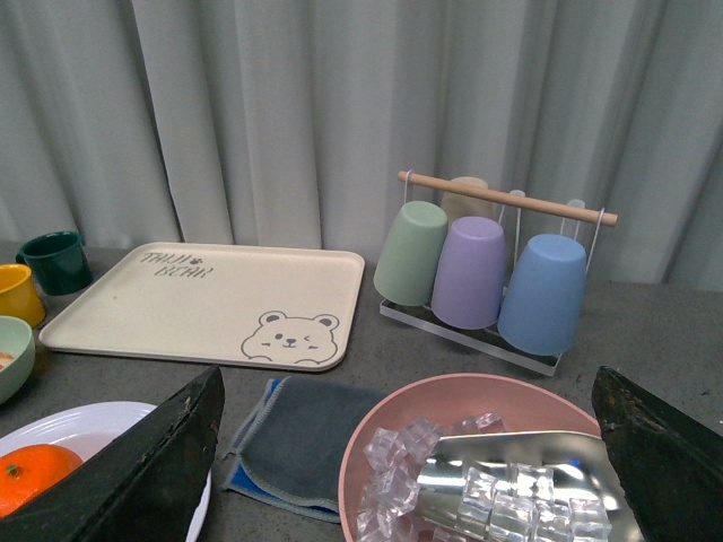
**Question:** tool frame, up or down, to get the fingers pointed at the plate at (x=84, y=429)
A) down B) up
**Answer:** A)

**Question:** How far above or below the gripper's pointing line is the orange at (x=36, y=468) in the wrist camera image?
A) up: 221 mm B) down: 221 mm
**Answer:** B)

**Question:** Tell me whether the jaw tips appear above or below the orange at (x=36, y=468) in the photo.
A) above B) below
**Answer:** A)

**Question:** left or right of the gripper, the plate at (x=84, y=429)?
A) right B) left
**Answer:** B)

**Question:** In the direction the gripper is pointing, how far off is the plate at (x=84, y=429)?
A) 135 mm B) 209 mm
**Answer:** B)

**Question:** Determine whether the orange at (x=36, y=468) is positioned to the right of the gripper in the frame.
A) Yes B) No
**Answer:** B)

